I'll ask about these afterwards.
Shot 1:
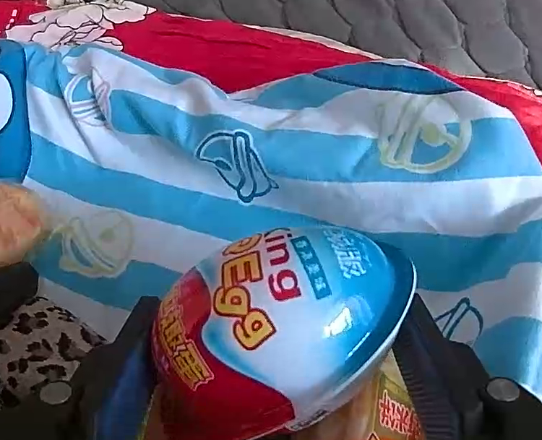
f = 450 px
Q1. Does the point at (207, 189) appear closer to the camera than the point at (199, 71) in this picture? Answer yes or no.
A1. Yes.

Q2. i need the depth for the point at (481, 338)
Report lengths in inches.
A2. About 4.9 inches.

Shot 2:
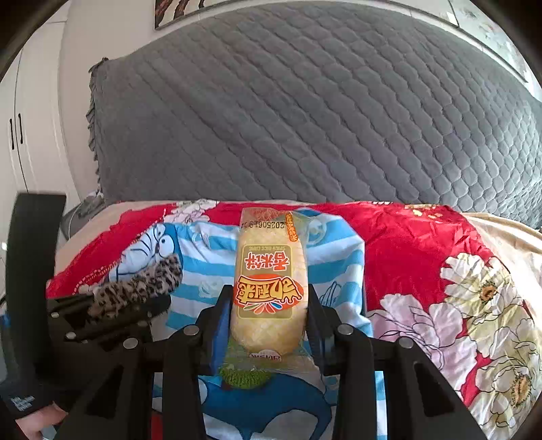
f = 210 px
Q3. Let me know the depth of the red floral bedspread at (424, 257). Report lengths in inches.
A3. Depth: 8.6 inches.

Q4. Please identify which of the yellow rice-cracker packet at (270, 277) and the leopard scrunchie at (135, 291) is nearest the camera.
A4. Looks like the yellow rice-cracker packet.

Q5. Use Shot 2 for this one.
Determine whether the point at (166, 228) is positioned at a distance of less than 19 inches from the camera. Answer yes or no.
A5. Yes.

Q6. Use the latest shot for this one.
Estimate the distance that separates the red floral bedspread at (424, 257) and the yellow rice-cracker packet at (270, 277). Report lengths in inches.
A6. Close to 9.2 inches.

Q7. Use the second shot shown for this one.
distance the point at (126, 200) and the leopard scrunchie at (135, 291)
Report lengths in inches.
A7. That's roughly 23.5 inches.

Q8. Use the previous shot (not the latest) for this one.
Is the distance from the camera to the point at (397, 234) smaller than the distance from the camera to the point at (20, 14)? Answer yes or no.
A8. Yes.

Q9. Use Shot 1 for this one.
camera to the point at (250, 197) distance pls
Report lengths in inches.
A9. I'd say 7.5 inches.

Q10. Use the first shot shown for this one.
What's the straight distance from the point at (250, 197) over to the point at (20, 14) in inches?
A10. Looks like 11.1 inches.

